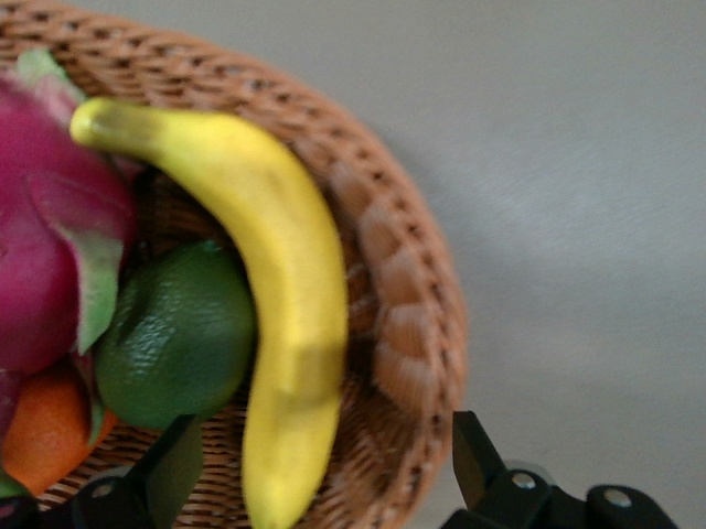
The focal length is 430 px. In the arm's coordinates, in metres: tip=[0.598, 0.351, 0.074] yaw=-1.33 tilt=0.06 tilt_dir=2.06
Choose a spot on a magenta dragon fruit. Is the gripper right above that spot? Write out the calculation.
Magenta dragon fruit: pixel (45, 241)
Going straight down, the gripper lands at: (333, 395)
Error right in the picture ≈ -0.094 m
Error up in the picture ≈ 0.071 m
Picture right, in the arm's axes = (cos(yaw), sin(yaw)) = (cos(-1.33), sin(-1.33)) = (0.238, -0.971)
Picture up, in the arm's axes = (-sin(yaw), cos(yaw)) = (0.971, 0.238)
Move = error right × picture right + error up × picture up = -0.094 × (0.238, -0.971) + 0.071 × (0.971, 0.238) = (0.047, 0.108) m
Target = tip + move = (0.598, 0.351) + (0.047, 0.108) = (0.645, 0.459) m
Length of the move = √(0.047² + 0.108²) = 0.118 m
Lined up (within 0.02 m)? 0.118 ≥ 0.02, so no
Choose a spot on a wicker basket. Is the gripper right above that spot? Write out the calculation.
Wicker basket: pixel (408, 331)
Going straight down, the gripper lands at: (333, 395)
Error right in the picture ≈ 0.032 m
Error up in the picture ≈ 0.030 m
Picture right, in the arm's axes = (cos(yaw), sin(yaw)) = (cos(-1.33), sin(-1.33)) = (0.238, -0.971)
Picture up, in the arm's axes = (-sin(yaw), cos(yaw)) = (0.971, 0.238)
Move = error right × picture right + error up × picture up = 0.032 × (0.238, -0.971) + 0.030 × (0.971, 0.238) = (0.037, -0.024) m
Target = tip + move = (0.598, 0.351) + (0.037, -0.024) = (0.635, 0.327) m
Length of the move = √(0.037² + (-0.024)²) = 0.044 m
Lined up (within 0.02 m)? 0.044 ≥ 0.02, so no
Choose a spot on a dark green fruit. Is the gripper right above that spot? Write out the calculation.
Dark green fruit: pixel (175, 342)
Going straight down, the gripper lands at: (333, 395)
Error right in the picture ≈ -0.062 m
Error up in the picture ≈ 0.030 m
Picture right, in the arm's axes = (cos(yaw), sin(yaw)) = (cos(-1.33), sin(-1.33)) = (0.238, -0.971)
Picture up, in the arm's axes = (-sin(yaw), cos(yaw)) = (0.971, 0.238)
Move = error right × picture right + error up × picture up = -0.062 × (0.238, -0.971) + 0.030 × (0.971, 0.238) = (0.014, 0.067) m
Target = tip + move = (0.598, 0.351) + (0.014, 0.067) = (0.612, 0.418) m
Length of the move = √(0.014² + 0.067²) = 0.068 m
Lined up (within 0.02 m)? 0.068 ≥ 0.02, so no
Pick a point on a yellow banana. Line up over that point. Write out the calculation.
Yellow banana: pixel (275, 252)
Going straight down, the gripper lands at: (333, 395)
Error right in the picture ≈ -0.021 m
Error up in the picture ≈ 0.064 m
Picture right, in the arm's axes = (cos(yaw), sin(yaw)) = (cos(-1.33), sin(-1.33)) = (0.238, -0.971)
Picture up, in the arm's axes = (-sin(yaw), cos(yaw)) = (0.971, 0.238)
Move = error right × picture right + error up × picture up = -0.021 × (0.238, -0.971) + 0.064 × (0.971, 0.238) = (0.057, 0.036) m
Target = tip + move = (0.598, 0.351) + (0.057, 0.036) = (0.655, 0.387) m
Length of the move = √(0.057² + 0.036²) = 0.067 m
Lined up before the move (within 0.02 m)? 0.067 ≥ 0.02, so no
